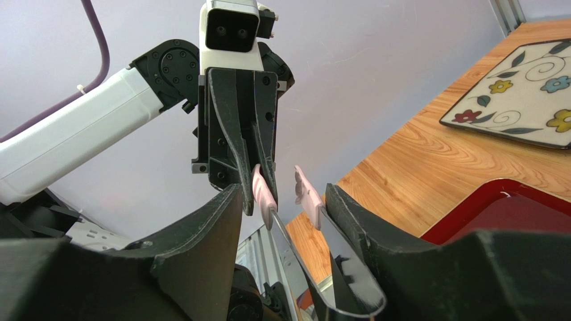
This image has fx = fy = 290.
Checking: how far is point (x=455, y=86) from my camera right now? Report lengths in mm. 607mm
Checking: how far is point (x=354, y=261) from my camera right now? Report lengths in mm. 81mm
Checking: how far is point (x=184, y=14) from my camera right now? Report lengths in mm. 550mm
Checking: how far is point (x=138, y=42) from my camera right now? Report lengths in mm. 552mm
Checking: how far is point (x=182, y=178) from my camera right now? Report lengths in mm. 663mm
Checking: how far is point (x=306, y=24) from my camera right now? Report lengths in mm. 590mm
